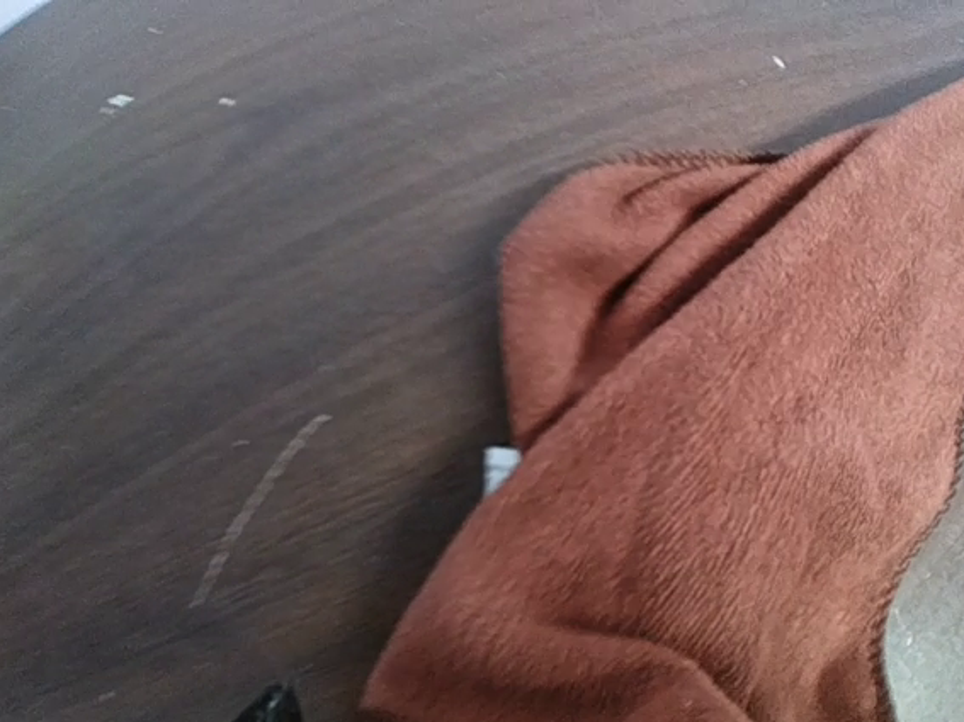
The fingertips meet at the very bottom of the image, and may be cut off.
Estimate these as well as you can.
the cloth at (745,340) offset left or right of the fingertips: right 2 inches
Vertical gripper aim correction toward the cloth (wrist cam): up
